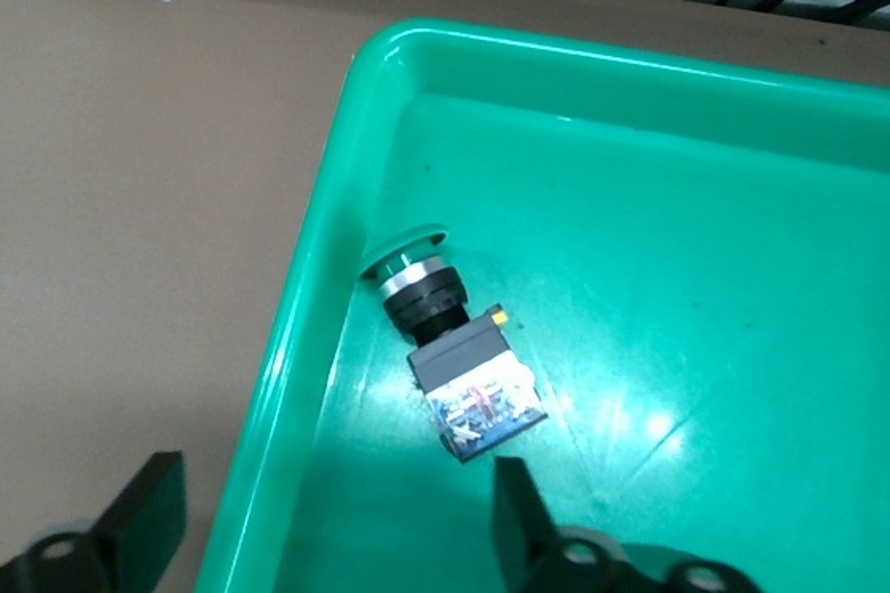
**fingertips to the green tray at (672, 220), forward component along the approach axis only (centimeters)? Number only.**
8.4

**Operator question: is the green tray at (672, 220) to the gripper's left in this view?**
No.

**Up-down offset from the TCP line to the green tray at (672, 220), per the wrist camera (centimeters)? Number only. Use signs: + is down.**
-6.4

